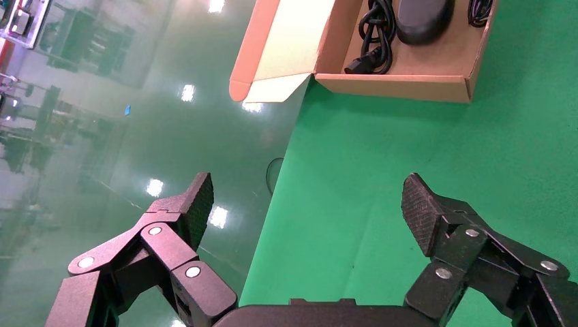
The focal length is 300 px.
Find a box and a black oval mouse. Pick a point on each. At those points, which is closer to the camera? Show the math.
Box: pixel (302, 41), depth ≈ 46.5 cm
Black oval mouse: pixel (424, 15), depth ≈ 33.9 cm
Compare the depths: 33.9 < 46.5
Closer: black oval mouse
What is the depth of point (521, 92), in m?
0.295
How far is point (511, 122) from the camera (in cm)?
29.5
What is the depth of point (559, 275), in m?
0.088
